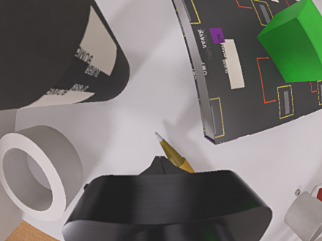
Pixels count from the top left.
Q1. What's the depth of the book at pixel x=238, y=60 in this frame?
(A) 7.6 centimetres (B) 12.4 centimetres (C) 20.3 centimetres
A1. B

Q2. What's the z-distance of the bottle at pixel x=27, y=42 from the camera?
A2. 1.9 centimetres

Q3. In this picture, how far from the camera is the cube at pixel x=292, y=47?
(A) 4.7 centimetres (B) 9.1 centimetres
A3. B

Q4. How far is the book at pixel x=238, y=60 from the cube at pixel x=292, y=47?
(A) 5.5 centimetres (B) 2.6 centimetres
A4. A

